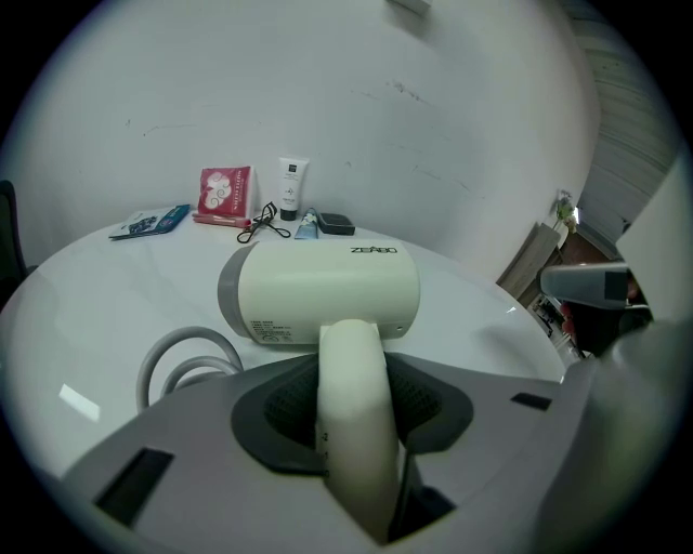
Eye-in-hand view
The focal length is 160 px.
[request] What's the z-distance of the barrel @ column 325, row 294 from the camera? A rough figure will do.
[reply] 91mm
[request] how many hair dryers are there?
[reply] just one
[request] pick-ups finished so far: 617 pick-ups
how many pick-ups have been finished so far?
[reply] 617 pick-ups have been finished so far.
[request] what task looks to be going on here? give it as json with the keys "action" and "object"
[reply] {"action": "gripping by the handle", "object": "hair dryer"}
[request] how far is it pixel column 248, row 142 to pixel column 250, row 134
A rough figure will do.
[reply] 14mm
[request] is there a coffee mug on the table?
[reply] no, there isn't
